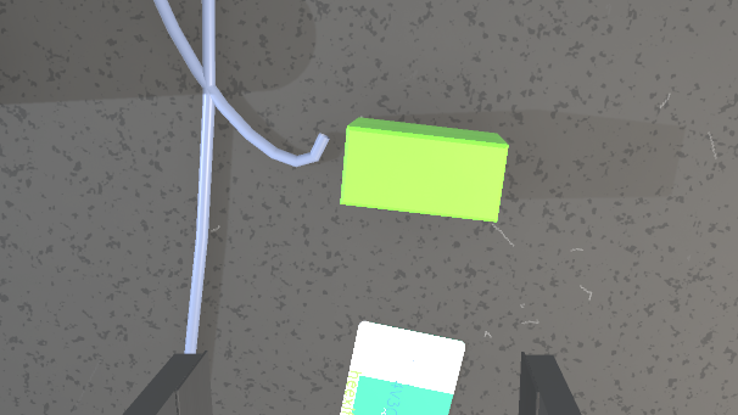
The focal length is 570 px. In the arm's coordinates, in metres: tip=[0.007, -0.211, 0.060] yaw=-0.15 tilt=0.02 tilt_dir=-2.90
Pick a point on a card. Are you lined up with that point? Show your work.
Card: pixel (396, 403)
Spot straight below the gripper: (395, 237)
Error right in the image ≈ 0.000 m
Error up in the image ≈ -0.088 m
Image right, in the arm's axes = (cos(yaw), sin(yaw)) = (cos(-0.15), sin(-0.15)) = (0.989, -0.149)
Image up, in the arm's axes = (-sin(yaw), cos(yaw)) = (0.149, 0.989)
Move = error right * image right + error up * image up = 0.000 * (0.989, -0.149) + (-0.088) * (0.149, 0.989) = (-0.013, -0.087) m
Goal = tip + move = (0.007, -0.211) + (-0.013, -0.087) = (-0.006, -0.298) m
Length of the move = sqrt((-0.013)^2 + (-0.087)^2) = 0.088 m
Lined up (within 0.02 m)? 0.088 >= 0.02, so no
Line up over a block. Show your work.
Block: pixel (423, 169)
Spot straight below the gripper: (395, 237)
Error right in the image ≈ 0.013 m
Error up in the image ≈ 0.041 m
Image right, in the arm's axes = (cos(yaw), sin(yaw)) = (cos(-0.15), sin(-0.15)) = (0.989, -0.149)
Image up, in the arm's axes = (-sin(yaw), cos(yaw)) = (0.149, 0.989)
Move = error right * image right + error up * image up = 0.013 * (0.989, -0.149) + 0.041 * (0.149, 0.989) = (0.019, 0.039) m
Goal = tip + move = (0.007, -0.211) + (0.019, 0.039) = (0.026, -0.172) m
Length of the move = sqrt(0.019^2 + 0.039^2) = 0.043 m
Lined up before moving (within 0.02 m)? 0.043 >= 0.02, so no
